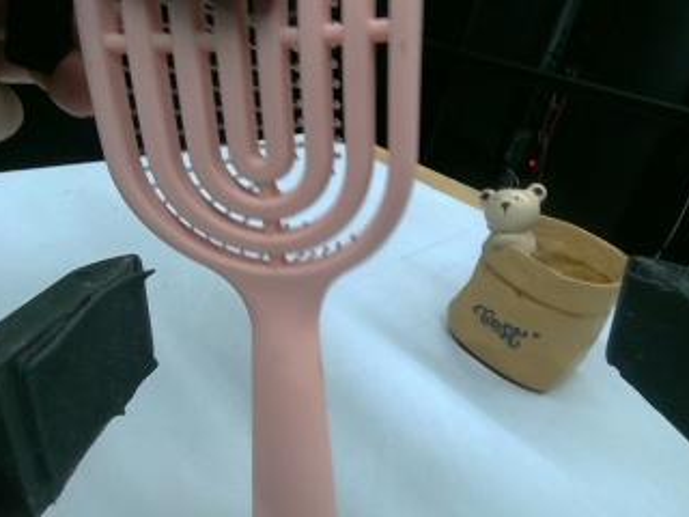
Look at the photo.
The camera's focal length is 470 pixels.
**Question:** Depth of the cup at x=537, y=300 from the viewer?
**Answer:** approximately 241 mm

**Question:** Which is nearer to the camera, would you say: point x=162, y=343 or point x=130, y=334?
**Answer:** point x=130, y=334

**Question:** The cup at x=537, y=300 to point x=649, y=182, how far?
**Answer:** approximately 1551 mm

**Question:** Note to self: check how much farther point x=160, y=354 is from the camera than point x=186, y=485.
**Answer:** approximately 58 mm

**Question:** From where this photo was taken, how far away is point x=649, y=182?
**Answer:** approximately 1494 mm

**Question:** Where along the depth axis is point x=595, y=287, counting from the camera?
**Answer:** approximately 227 mm

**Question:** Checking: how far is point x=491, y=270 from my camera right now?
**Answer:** approximately 260 mm

